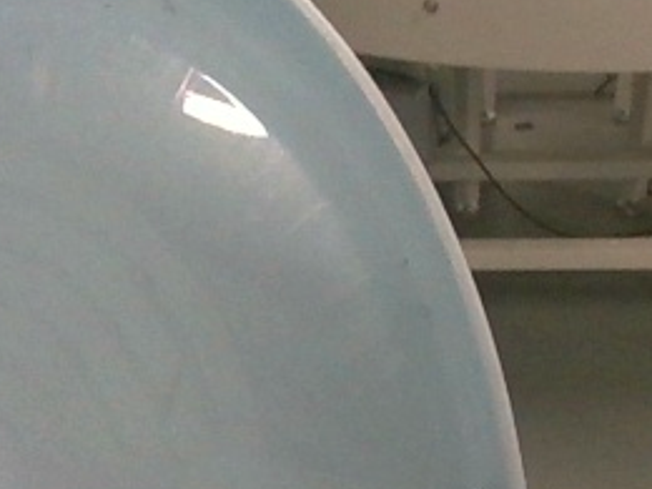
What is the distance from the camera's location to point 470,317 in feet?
0.32

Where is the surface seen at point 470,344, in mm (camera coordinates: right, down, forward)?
(14, 10, 96)

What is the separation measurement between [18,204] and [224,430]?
4.4cm

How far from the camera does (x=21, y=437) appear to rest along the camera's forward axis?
134mm

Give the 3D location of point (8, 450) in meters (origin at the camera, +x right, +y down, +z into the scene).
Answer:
(-0.042, 0.027, 0.135)

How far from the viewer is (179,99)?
12.8cm

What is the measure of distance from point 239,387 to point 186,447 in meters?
0.01

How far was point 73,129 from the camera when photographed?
0.444 feet

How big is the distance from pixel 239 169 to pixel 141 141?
0.01 meters

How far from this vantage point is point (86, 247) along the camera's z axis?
132 millimetres

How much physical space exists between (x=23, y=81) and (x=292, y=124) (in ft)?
0.14

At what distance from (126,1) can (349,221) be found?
0.04m

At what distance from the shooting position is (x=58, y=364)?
0.13m

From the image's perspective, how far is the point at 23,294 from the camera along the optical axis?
0.14 m

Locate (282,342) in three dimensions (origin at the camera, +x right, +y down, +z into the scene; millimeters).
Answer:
(-5, 11, 116)

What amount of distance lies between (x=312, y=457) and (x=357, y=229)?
26mm

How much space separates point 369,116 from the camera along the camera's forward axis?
107 mm

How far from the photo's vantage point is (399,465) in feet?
0.35
